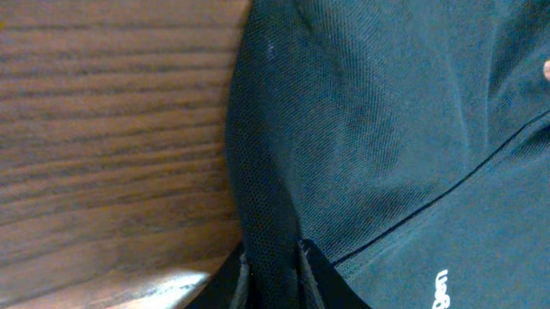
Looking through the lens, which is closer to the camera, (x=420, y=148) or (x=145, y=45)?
(x=145, y=45)

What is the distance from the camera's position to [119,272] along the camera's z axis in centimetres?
8.7

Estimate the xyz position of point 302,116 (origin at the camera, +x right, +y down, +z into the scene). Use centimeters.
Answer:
(0.9, -1.3, 9.6)

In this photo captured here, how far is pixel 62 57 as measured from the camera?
2.86 inches

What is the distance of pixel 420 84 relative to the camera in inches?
4.38

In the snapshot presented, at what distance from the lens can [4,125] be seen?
7.1 cm

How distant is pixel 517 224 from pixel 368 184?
0.12 m

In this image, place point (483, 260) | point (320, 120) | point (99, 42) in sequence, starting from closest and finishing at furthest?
point (99, 42) → point (320, 120) → point (483, 260)

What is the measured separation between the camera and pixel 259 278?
0.09 meters

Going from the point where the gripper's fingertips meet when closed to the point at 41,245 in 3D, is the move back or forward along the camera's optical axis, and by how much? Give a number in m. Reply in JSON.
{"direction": "back", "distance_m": 0.017}

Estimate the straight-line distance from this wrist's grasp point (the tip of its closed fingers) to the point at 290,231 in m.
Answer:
0.009

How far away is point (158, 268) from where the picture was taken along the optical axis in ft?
0.30

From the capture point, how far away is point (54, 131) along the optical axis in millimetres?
75

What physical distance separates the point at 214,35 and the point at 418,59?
7.8 centimetres

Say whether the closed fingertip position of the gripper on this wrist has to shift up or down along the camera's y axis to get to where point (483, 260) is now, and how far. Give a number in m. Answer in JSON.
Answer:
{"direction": "down", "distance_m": 0.025}

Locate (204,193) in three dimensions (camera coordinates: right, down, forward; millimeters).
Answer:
(-24, 13, 93)

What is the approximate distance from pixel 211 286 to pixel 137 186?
4.1 cm

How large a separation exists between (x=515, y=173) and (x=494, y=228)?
0.03 metres

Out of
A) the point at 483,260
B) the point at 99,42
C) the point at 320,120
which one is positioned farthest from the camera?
the point at 483,260

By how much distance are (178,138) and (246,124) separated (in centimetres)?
2.2

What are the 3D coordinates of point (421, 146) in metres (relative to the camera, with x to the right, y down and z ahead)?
(0.061, -0.004, 0.117)

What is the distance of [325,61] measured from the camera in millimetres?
94

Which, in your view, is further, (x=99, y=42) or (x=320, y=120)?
(x=320, y=120)

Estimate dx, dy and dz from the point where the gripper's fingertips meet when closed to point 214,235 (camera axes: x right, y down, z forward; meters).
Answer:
(-0.021, -0.006, 0.001)

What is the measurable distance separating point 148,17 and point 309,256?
0.08 metres

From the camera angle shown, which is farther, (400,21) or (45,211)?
(400,21)

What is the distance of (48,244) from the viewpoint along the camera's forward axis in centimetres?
7.8
